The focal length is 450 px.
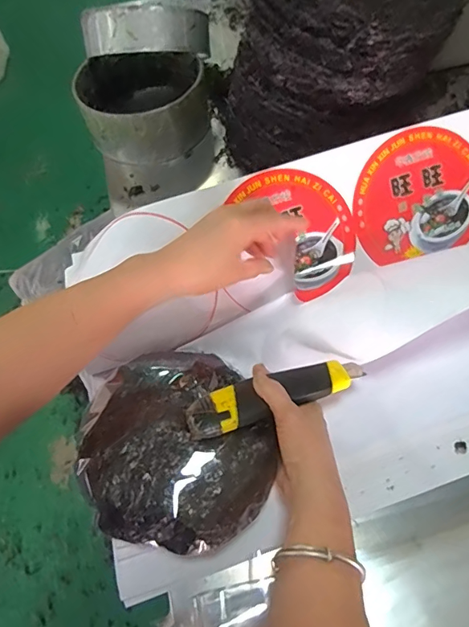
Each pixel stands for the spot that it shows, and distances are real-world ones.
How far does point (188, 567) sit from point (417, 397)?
0.253m

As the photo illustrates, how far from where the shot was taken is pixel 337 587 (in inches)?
10.41

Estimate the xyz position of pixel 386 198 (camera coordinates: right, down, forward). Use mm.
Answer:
(152, -115, 451)

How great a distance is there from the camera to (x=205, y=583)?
1.206 feet

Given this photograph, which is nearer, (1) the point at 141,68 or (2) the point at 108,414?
(2) the point at 108,414

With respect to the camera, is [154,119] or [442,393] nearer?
[442,393]

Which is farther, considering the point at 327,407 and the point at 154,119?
the point at 154,119

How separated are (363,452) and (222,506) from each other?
0.139 metres

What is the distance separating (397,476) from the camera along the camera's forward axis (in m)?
0.402

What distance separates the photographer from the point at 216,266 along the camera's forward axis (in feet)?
1.187

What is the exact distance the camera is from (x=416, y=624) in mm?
335

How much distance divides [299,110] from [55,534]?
0.962 meters

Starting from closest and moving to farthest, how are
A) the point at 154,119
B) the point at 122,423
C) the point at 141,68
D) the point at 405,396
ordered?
1. the point at 122,423
2. the point at 405,396
3. the point at 154,119
4. the point at 141,68

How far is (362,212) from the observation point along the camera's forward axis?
45.3 centimetres

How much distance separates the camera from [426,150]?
0.444m

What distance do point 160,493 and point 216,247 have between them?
194 millimetres

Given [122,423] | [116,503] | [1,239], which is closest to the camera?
[116,503]

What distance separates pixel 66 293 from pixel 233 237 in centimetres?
13.5

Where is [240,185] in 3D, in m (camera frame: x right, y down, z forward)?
(0.006, -0.121, 0.429)

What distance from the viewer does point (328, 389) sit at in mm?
390

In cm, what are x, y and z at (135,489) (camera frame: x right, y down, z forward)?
(-7.6, 13.5, 34.8)

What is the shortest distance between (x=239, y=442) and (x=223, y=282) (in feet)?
0.430

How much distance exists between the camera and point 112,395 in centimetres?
39.5
